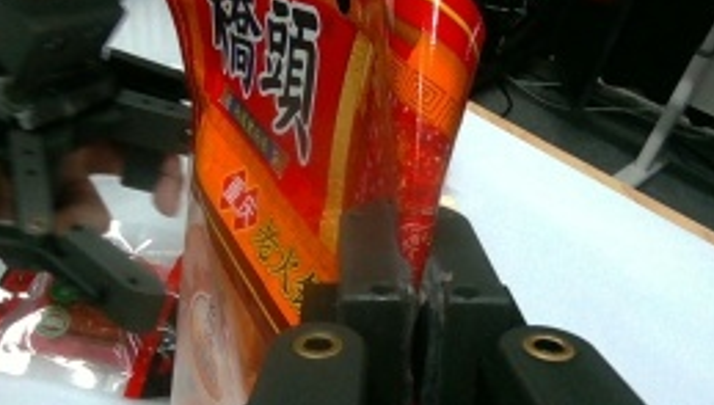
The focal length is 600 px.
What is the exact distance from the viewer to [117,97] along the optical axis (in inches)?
9.92

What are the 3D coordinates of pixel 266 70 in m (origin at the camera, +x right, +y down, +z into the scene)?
(-0.021, -0.030, 0.138)

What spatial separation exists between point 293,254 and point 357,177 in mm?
28

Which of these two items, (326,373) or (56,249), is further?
(56,249)

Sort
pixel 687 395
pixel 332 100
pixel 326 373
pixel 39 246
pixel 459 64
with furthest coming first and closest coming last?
pixel 687 395
pixel 39 246
pixel 332 100
pixel 459 64
pixel 326 373

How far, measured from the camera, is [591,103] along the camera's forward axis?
6.963ft

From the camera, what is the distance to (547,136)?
1.924 meters

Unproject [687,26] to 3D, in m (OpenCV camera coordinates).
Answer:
(0.975, -0.520, 1.814)

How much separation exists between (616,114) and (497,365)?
7.301 ft

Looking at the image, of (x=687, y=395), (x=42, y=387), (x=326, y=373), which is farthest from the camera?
(x=687, y=395)

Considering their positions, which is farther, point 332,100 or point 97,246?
point 97,246

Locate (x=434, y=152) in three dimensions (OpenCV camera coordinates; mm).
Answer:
(12, -8, 94)

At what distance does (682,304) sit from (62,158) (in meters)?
0.403

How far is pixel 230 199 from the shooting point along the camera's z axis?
0.154 m

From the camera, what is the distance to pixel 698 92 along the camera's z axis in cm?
166.1

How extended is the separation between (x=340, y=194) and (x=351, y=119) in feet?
0.050

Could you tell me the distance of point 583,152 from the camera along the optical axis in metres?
1.871

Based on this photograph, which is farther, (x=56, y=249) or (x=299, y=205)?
(x=56, y=249)

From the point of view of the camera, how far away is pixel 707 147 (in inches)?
79.08

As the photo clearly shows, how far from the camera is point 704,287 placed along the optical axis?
44.1 cm

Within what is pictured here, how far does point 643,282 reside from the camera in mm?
436

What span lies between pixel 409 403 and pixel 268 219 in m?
0.069

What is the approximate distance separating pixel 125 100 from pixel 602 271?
346 mm
